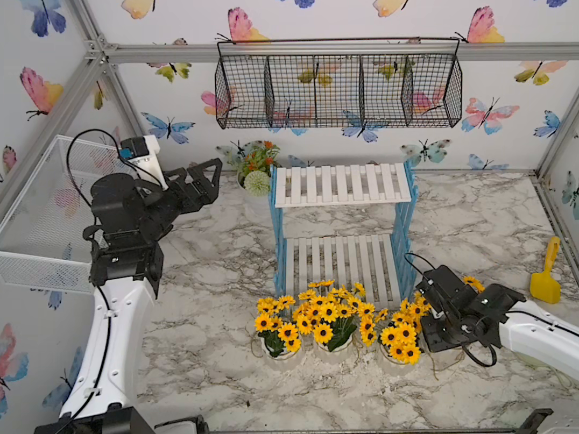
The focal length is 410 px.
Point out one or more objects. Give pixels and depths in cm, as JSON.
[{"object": "red green flower pot", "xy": [253, 178], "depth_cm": 99.3}, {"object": "blue white slatted shelf", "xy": [352, 226], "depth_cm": 111.4}]
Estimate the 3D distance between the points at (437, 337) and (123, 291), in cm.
53.2
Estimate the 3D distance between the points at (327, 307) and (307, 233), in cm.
35.2
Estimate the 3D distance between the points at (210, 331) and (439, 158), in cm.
81.1
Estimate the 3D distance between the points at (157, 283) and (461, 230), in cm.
79.8
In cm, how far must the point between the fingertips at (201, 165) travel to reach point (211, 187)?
7.9
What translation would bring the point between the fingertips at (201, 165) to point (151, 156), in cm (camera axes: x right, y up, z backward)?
-4.8, 0.3, 10.0
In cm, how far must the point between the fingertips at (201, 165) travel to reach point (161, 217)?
14.8
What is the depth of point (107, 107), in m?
1.017
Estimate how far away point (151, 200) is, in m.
0.637
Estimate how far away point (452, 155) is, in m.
1.233
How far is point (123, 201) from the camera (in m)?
0.545
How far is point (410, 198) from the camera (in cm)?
81.0
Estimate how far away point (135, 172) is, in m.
0.631
